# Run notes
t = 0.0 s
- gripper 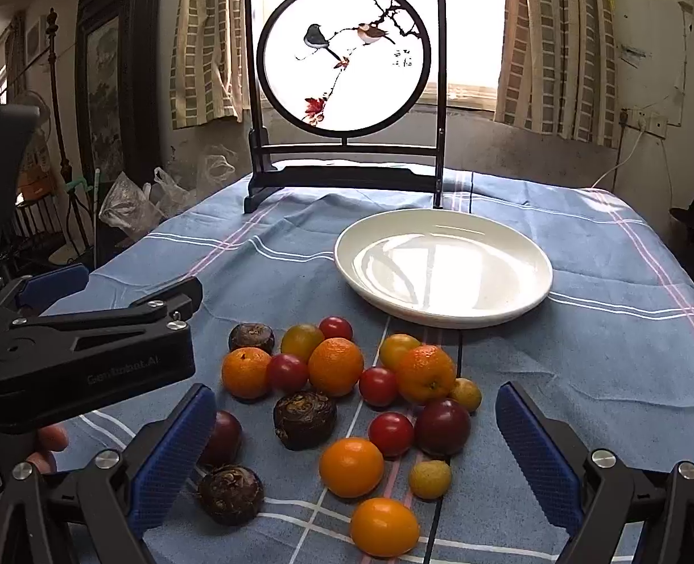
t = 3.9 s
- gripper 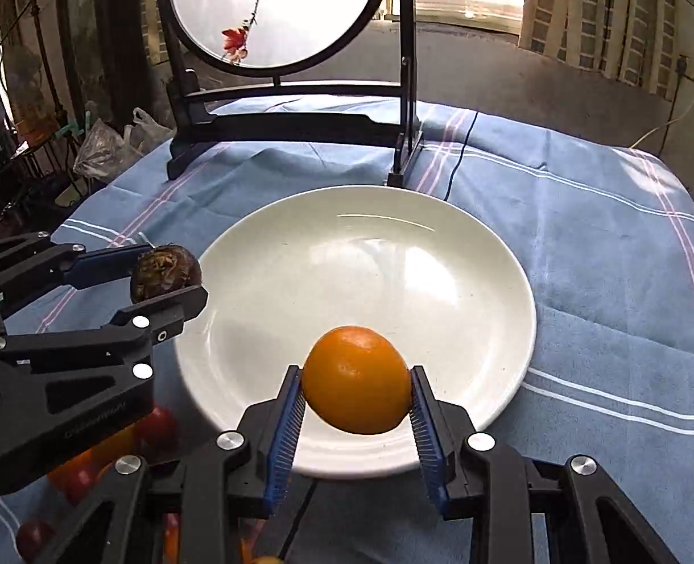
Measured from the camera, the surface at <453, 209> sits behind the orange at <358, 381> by 19.1 centimetres.
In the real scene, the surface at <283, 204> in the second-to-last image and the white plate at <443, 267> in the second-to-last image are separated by 33.7 centimetres, point to point.
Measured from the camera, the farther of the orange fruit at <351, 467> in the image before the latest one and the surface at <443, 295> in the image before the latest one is the surface at <443, 295> in the image before the latest one.
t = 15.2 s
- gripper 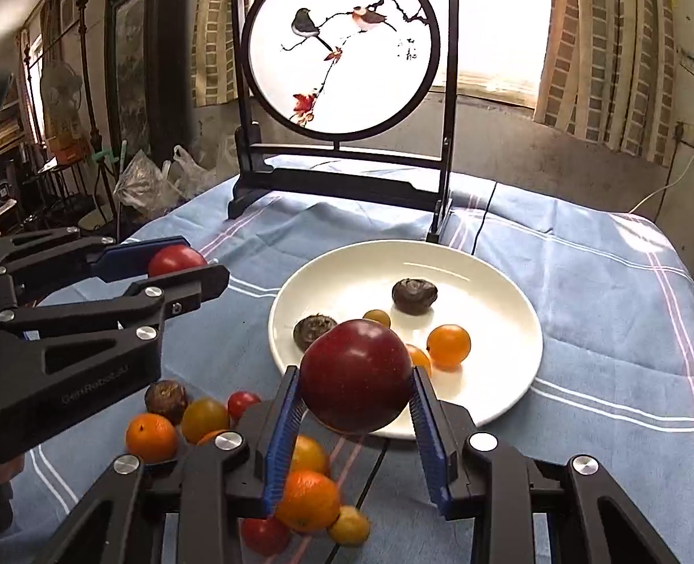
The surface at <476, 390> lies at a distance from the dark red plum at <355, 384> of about 21.0 centimetres.
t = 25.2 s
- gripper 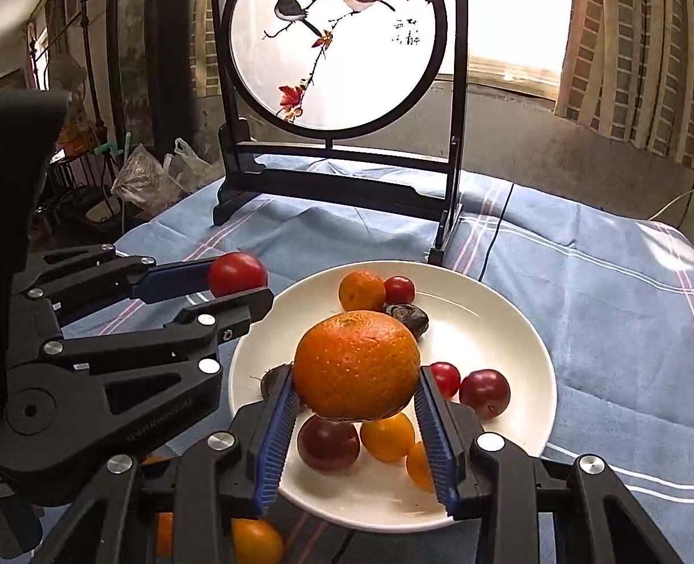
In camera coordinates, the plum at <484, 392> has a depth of 22.8 centimetres.
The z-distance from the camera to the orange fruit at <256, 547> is 15.5 centimetres.
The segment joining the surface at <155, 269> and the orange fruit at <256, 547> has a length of 16.4 centimetres.
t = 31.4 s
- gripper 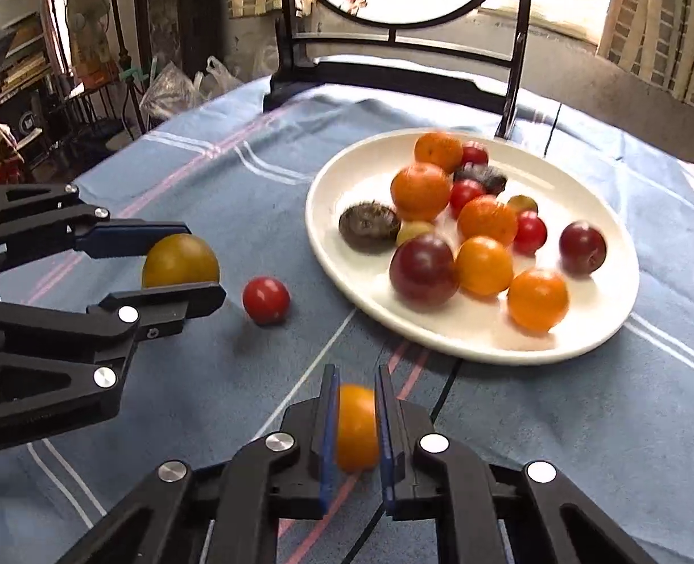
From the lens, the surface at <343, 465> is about 14.2 centimetres away.
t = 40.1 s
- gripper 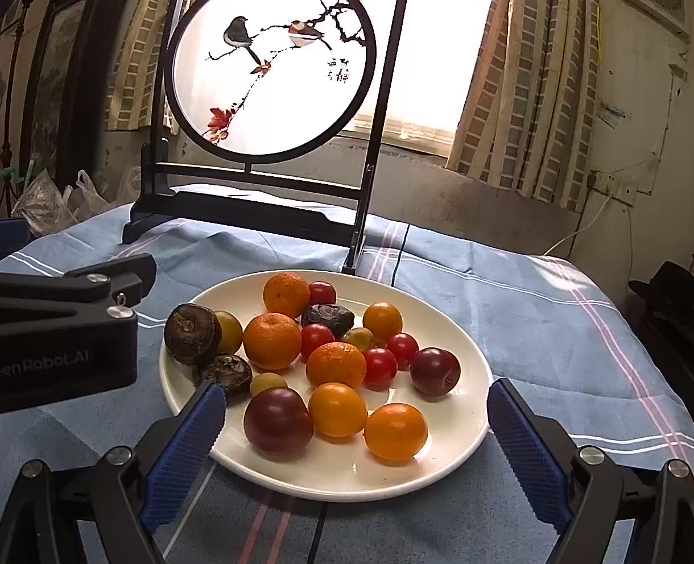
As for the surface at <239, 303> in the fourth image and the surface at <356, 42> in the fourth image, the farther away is the surface at <356, 42> in the fourth image.
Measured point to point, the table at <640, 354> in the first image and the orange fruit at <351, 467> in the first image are 31.2 centimetres apart.
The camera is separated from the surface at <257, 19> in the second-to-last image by 117.1 centimetres.
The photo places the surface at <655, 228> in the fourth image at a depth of 45.5 centimetres.
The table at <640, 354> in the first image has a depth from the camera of 26.2 centimetres.
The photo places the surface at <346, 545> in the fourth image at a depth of 18.0 centimetres.
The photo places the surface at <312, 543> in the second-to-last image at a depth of 12.7 centimetres.
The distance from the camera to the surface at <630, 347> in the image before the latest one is 18.4 centimetres.
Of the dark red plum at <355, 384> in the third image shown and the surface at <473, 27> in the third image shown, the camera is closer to the dark red plum at <355, 384> in the third image shown.
